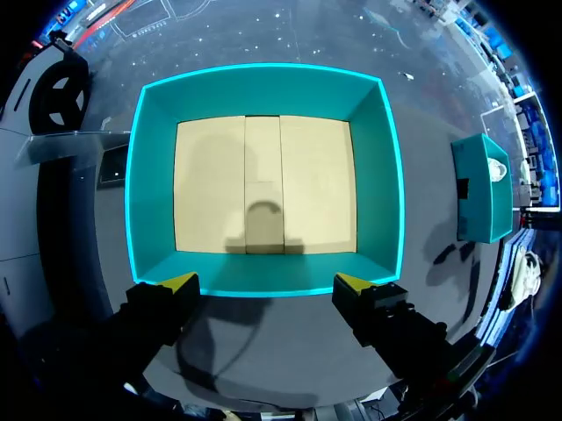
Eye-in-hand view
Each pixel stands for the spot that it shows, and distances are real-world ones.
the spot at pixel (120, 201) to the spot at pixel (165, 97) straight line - 26.4 cm
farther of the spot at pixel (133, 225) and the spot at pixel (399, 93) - the spot at pixel (399, 93)
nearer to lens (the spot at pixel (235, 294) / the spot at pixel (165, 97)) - the spot at pixel (235, 294)
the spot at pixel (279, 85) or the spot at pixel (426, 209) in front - the spot at pixel (279, 85)
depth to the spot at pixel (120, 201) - 32.5 cm
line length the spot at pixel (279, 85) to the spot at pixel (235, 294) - 29.4 cm
